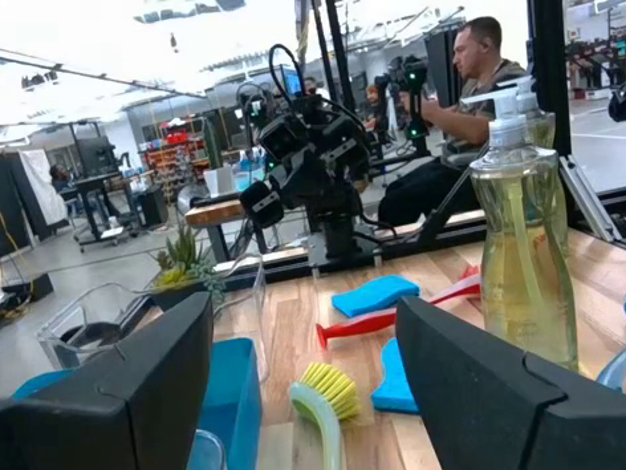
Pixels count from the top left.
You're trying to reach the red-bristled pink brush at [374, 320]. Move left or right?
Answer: right
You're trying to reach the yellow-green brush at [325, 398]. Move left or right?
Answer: right
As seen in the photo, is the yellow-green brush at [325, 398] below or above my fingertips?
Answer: below
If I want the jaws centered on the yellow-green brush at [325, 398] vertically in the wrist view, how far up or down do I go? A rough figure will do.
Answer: down by 20 centimeters
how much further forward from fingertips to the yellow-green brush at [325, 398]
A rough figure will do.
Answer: 21 centimeters
